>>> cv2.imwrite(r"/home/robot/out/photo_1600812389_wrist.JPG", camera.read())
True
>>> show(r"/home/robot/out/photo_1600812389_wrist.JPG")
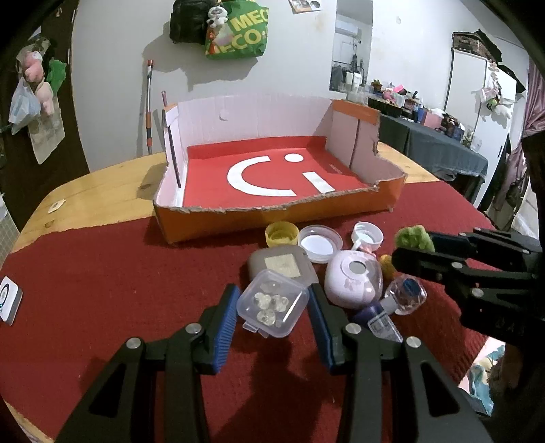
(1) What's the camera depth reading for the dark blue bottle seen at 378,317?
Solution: Looks like 11.4 centimeters.
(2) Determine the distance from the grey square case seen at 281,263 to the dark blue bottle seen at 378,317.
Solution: It's about 8.0 centimeters.
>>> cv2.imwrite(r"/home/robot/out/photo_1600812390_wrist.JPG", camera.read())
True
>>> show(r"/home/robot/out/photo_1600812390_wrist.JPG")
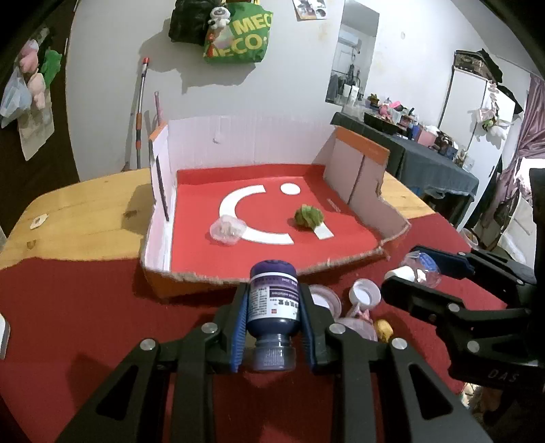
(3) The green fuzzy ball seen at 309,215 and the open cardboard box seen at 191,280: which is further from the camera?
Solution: The farther one is the green fuzzy ball.
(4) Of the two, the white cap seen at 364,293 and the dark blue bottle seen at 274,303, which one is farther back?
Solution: The white cap, it's more distant.
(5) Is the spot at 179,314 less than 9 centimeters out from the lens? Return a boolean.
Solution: False
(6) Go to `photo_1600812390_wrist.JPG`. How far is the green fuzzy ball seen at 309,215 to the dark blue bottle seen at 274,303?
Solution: My estimate is 17.0 centimeters.
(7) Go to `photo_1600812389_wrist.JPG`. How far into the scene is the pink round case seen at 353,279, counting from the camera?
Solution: About 13.7 centimeters from the camera.
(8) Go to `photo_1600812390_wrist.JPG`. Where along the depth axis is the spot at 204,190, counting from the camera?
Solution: I'd say 30.0 centimeters.
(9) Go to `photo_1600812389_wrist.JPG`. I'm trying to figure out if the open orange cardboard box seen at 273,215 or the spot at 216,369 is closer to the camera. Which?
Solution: I'd say the spot at 216,369.
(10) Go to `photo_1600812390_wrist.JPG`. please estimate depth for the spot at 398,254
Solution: 25.2 centimeters from the camera.
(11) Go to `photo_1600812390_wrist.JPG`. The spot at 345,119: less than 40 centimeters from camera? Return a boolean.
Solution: False
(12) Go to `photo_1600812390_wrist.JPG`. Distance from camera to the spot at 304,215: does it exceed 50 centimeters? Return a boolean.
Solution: False
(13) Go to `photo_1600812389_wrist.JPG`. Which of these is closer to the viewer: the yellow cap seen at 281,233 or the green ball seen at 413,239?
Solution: The green ball.
